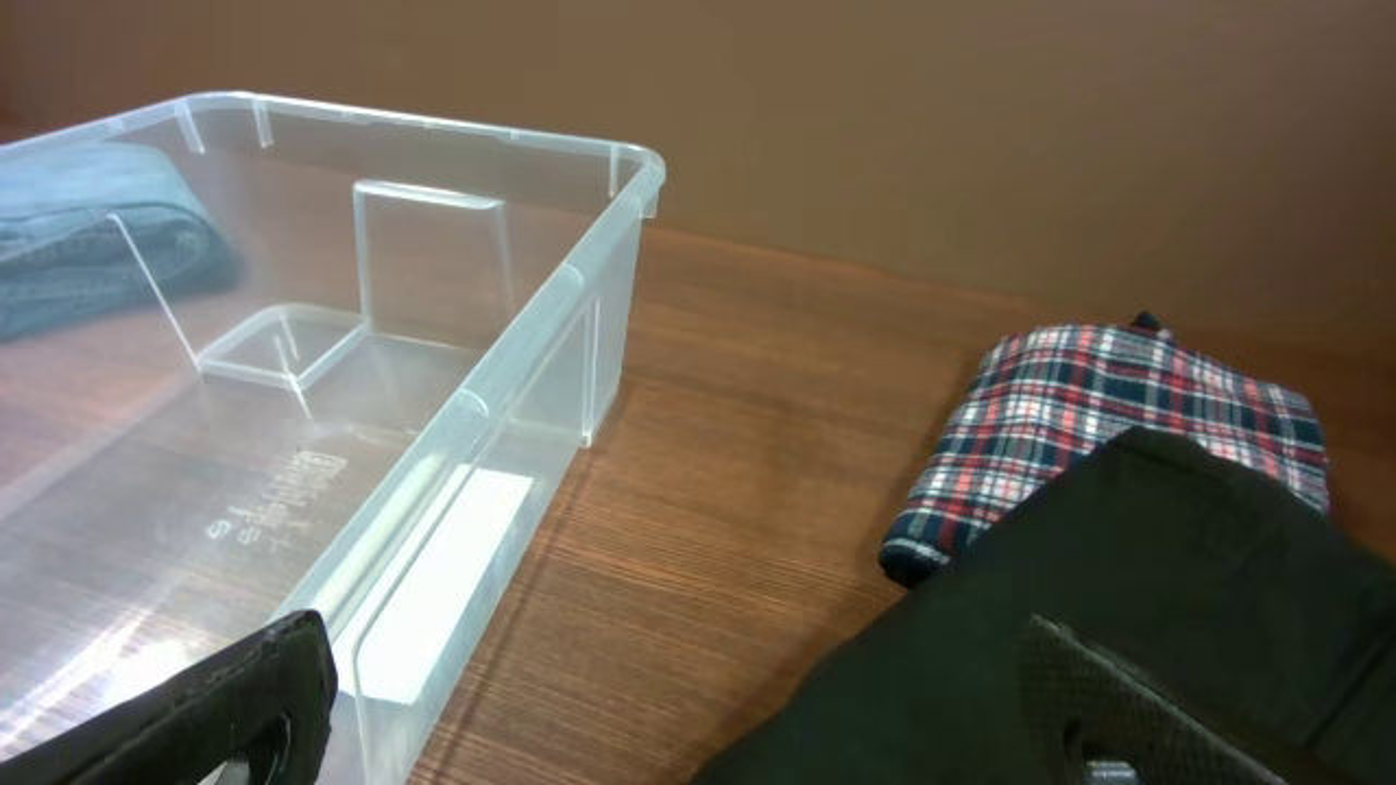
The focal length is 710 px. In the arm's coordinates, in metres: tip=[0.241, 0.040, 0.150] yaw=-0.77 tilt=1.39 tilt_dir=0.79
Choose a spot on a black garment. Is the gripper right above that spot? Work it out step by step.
Black garment: pixel (1165, 552)
Going straight down, the gripper lands: below the picture
Gap right in the picture ~ 0.169 m
Gap up in the picture ~ 0.108 m
Picture right, in the arm's axes = (cos(yaw), sin(yaw)) = (cos(-0.77), sin(-0.77)) = (0.718, -0.696)
Picture up, in the arm's axes = (-sin(yaw), cos(yaw)) = (0.696, 0.718)
Move = gap right * picture right + gap up * picture up = 0.169 * (0.718, -0.696) + 0.108 * (0.696, 0.718) = (0.197, -0.040) m
New position = tip + move = (0.241, 0.040) + (0.197, -0.040) = (0.438, 0.000) m
Length of the move = sqrt(0.197**2 + (-0.040)**2) = 0.201 m
Lined up (within 0.02 m)? 0.201 >= 0.02, so no
